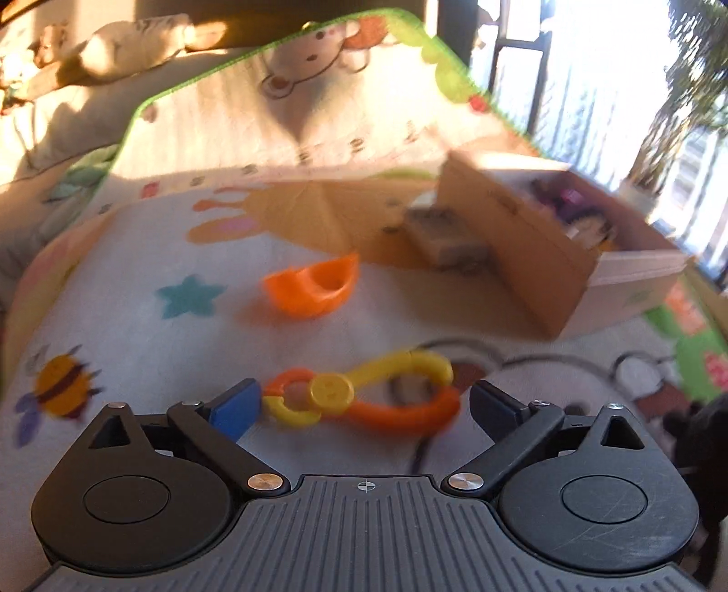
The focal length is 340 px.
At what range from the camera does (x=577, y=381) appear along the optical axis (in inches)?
7.15

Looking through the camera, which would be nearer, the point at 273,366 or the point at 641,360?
the point at 273,366

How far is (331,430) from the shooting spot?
5.89 inches

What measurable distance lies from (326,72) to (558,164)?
0.428m

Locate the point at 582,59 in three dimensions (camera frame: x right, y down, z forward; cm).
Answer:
(169.9, -187.6, 173.0)

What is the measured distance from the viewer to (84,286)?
192 millimetres

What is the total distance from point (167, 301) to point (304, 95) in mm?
513

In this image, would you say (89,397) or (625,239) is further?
(625,239)

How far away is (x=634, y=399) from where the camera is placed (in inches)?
6.70

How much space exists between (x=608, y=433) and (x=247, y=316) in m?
0.190

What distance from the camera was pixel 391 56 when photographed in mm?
499

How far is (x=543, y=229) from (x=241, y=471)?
0.223 m

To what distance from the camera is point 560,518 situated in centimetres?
4.5

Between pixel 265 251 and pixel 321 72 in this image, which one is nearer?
pixel 265 251

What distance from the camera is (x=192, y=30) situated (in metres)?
0.728

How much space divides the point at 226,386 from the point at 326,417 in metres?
0.053

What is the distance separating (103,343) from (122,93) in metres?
1.109

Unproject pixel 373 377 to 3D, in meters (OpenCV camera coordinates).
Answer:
(0.005, 0.040, 0.173)

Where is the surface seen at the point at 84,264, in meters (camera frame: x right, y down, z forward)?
(-0.239, -0.030, 0.216)

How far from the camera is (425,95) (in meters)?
0.544

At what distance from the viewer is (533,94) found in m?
2.288

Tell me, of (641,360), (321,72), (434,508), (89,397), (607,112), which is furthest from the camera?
(607,112)

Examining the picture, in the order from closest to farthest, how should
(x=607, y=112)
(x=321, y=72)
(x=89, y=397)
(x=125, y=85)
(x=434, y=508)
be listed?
(x=434, y=508)
(x=89, y=397)
(x=321, y=72)
(x=125, y=85)
(x=607, y=112)
